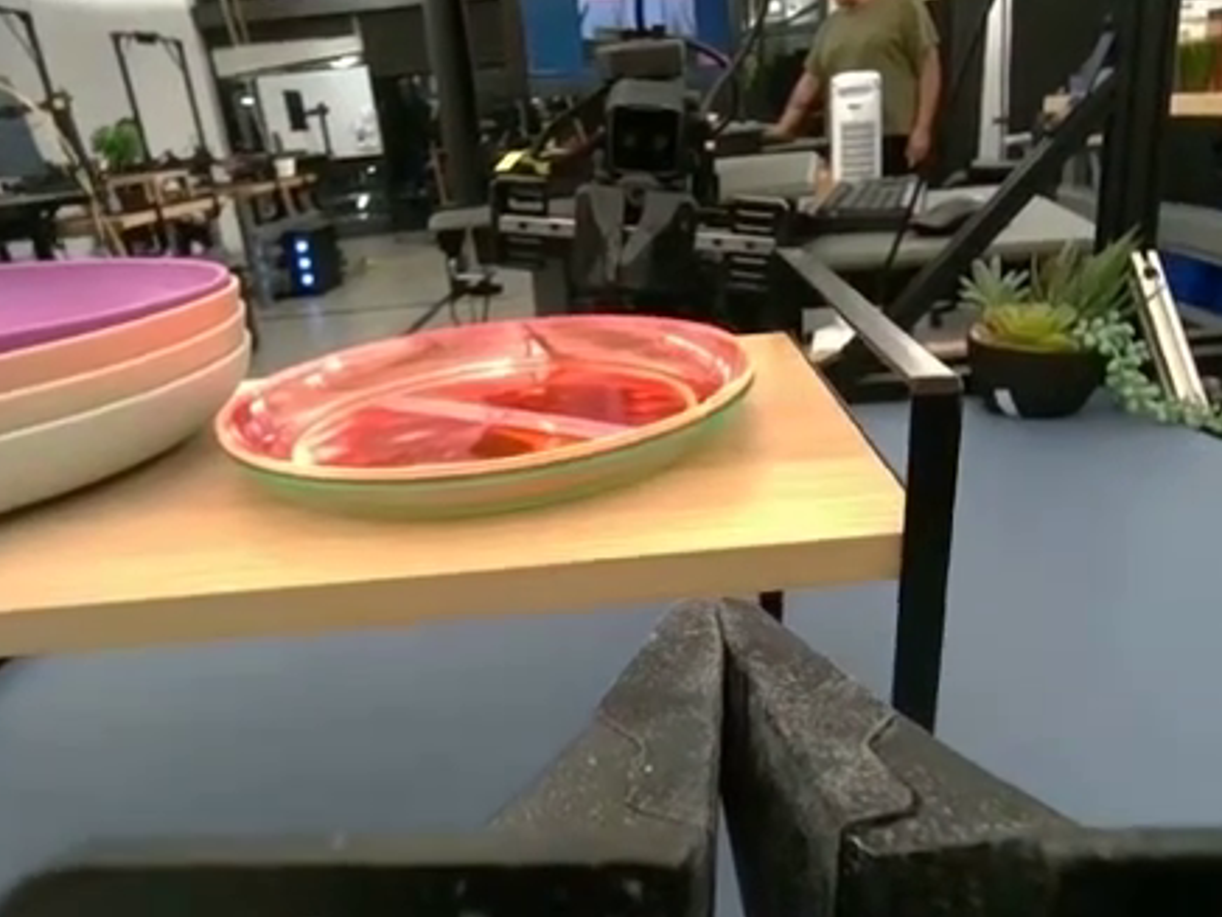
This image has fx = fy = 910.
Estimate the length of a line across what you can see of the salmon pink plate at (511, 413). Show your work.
True span ≈ 13.6 cm
Edges: (221, 447), (748, 389)
Span in the image = √((748 − 221)² + (447 − 389)²) = 530 px
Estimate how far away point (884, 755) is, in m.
0.07
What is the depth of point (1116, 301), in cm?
66.3
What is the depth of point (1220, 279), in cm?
243.9
